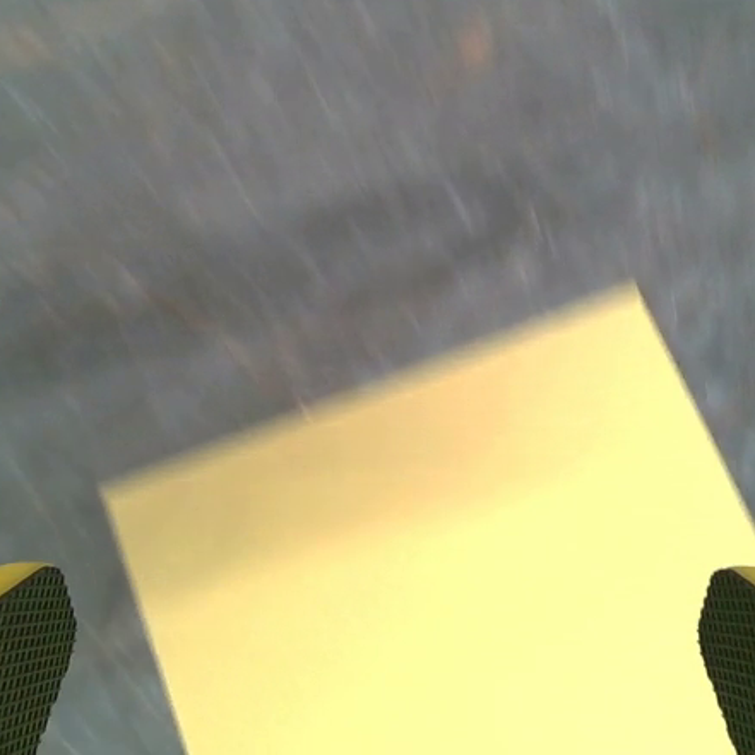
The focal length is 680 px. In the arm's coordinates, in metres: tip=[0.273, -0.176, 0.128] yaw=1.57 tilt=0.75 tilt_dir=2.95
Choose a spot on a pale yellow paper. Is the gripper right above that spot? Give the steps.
Pale yellow paper: pixel (459, 558)
Going straight down, the gripper lands at: (324, 566)
Offset right in the picture ≈ 0.042 m
Offset up in the picture ≈ 0.002 m
Picture right, in the arm's axes = (cos(yaw), sin(yaw)) = (cos(1.57), sin(1.57)) = (0.001, 1.000)
Picture up, in the arm's axes = (-sin(yaw), cos(yaw)) = (-1.000, 0.001)
Move = offset right * picture right + offset up * picture up = 0.042 * (0.001, 1.000) + 0.002 * (-1.000, 0.001) = (-0.002, 0.042) m
Goal = tip + move = (0.273, -0.176) + (-0.002, 0.042) = (0.271, -0.134) m
Length of the move = sqrt((-0.002)^2 + 0.042^2) = 0.042 m
Lined up (within 0.02 m)? 0.042 >= 0.02, so no
